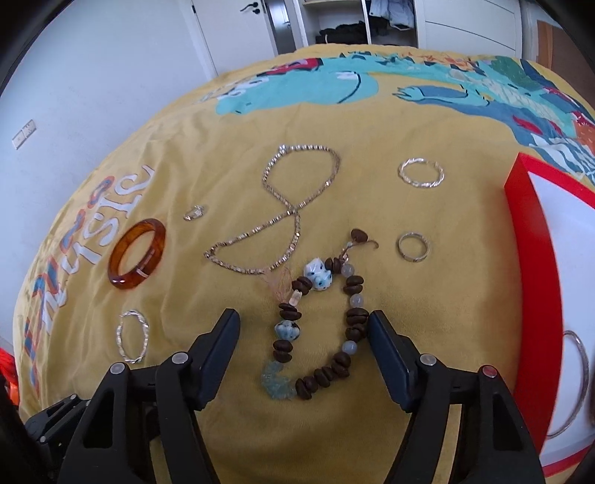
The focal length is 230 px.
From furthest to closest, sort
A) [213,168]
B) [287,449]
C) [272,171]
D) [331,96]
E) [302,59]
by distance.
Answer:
1. [302,59]
2. [331,96]
3. [213,168]
4. [272,171]
5. [287,449]

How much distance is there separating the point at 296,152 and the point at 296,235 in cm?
10.1

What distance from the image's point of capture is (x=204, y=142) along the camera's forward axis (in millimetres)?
263

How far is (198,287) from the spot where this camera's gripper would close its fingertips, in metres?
0.071

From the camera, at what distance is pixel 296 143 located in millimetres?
209

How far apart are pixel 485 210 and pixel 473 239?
0.112 ft

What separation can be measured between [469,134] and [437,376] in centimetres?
24.4

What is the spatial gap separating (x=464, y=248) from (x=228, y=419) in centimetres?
16.1

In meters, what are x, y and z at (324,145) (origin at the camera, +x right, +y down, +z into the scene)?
(0.021, -0.103, 0.199)

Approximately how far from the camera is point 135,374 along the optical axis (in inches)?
2.42

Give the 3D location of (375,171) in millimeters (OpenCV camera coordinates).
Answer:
(57, -65, 167)

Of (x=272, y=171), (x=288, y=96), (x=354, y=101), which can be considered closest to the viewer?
(x=272, y=171)

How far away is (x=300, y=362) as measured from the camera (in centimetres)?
10.0

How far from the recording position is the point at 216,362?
0.080 metres

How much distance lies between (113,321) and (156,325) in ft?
0.172

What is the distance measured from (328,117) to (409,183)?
0.141m

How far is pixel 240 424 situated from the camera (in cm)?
8.4

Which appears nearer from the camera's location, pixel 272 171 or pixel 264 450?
pixel 264 450

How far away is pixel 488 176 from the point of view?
140 mm

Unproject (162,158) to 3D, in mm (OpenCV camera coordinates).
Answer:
(-207, -141, 272)

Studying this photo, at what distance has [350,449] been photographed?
0.233 feet

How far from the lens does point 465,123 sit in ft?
0.613

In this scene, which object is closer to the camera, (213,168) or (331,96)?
(213,168)

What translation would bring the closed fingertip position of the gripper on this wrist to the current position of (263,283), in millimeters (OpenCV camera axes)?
(-24, -19, 1)

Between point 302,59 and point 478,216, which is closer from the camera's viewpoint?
point 478,216

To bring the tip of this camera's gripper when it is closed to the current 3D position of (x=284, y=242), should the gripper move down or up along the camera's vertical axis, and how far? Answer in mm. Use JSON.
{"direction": "up", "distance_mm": 44}

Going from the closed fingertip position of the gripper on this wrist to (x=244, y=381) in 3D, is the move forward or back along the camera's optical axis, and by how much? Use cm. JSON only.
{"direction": "back", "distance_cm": 3.1}
